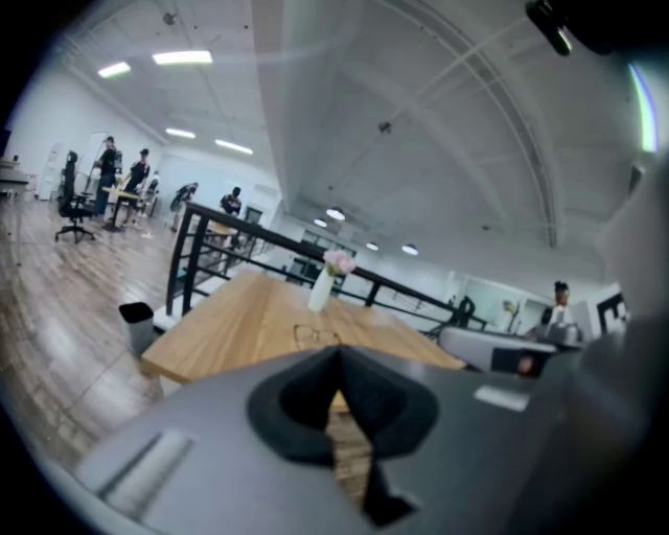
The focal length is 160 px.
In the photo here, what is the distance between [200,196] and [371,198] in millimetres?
5248

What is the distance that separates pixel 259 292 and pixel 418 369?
0.689 m

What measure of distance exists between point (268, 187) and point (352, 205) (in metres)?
2.933

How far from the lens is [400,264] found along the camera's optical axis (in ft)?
22.539

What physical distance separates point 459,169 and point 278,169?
3.496m

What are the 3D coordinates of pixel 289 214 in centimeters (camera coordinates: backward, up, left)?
(-641.9, 227.3, 201.1)

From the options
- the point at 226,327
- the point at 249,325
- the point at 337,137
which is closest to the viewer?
the point at 226,327

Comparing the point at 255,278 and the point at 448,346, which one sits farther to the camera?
the point at 255,278

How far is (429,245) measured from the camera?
5714mm

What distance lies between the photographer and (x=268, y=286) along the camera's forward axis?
2.417 feet

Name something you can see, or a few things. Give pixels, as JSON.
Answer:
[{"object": "glasses", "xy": [316, 334]}]

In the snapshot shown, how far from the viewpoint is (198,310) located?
0.334 metres

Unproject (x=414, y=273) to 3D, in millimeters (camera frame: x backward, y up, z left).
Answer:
(-6369, -242, -3369)

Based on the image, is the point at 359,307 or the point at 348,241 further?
the point at 348,241

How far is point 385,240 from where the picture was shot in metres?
6.805

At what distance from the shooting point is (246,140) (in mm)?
3230

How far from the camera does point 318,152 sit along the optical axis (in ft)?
10.884

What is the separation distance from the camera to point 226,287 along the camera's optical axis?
0.532 meters
